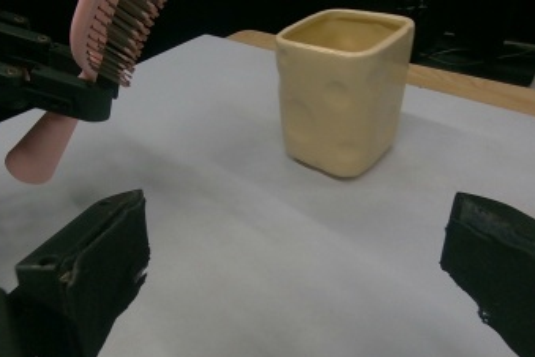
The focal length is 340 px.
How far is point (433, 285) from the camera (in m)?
0.213
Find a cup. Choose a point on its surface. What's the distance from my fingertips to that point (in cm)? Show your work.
Where the fingertips would meet: at (287, 209), depth: about 11.2 cm
Cup: at (340, 89), depth: about 23.3 cm
Forward = object depth - fingertip depth = 23.3 - 11.2 = 12.1 cm
Right of the fingertips: about 4.6 cm
Down from the fingertips: about -7.4 cm
Distance = sqrt(forward^2 + right^2 + down^2) = sqrt(12.1^2 + 4.6^2 + (-7.4)^2) = 14.9 cm
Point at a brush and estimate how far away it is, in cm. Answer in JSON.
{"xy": [104, 48], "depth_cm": 17.7}
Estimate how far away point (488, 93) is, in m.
0.400
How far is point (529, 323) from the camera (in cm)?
6.7
